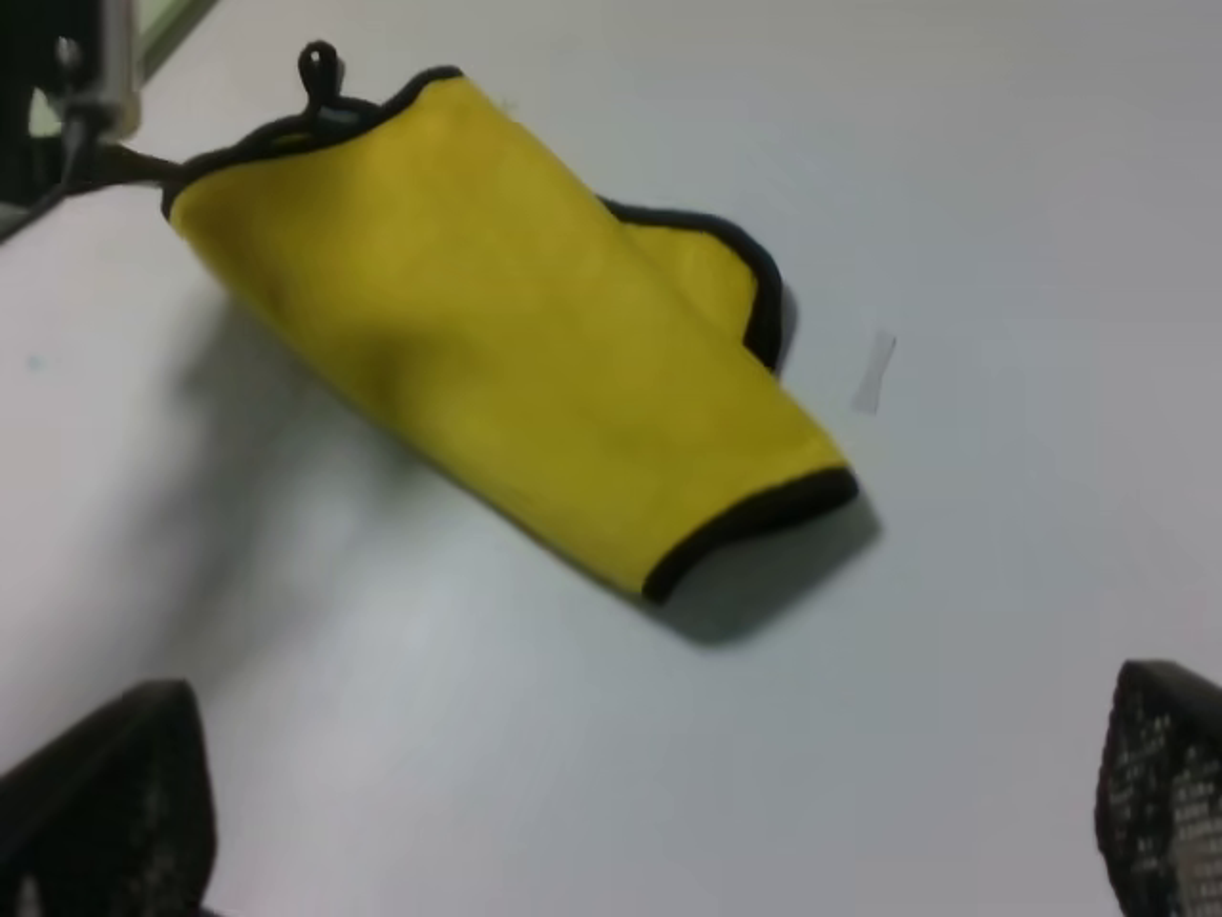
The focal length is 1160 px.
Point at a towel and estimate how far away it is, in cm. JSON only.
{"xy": [516, 363], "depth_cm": 44.6}
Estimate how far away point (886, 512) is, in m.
0.423
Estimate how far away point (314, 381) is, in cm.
49.2
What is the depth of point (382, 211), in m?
0.496
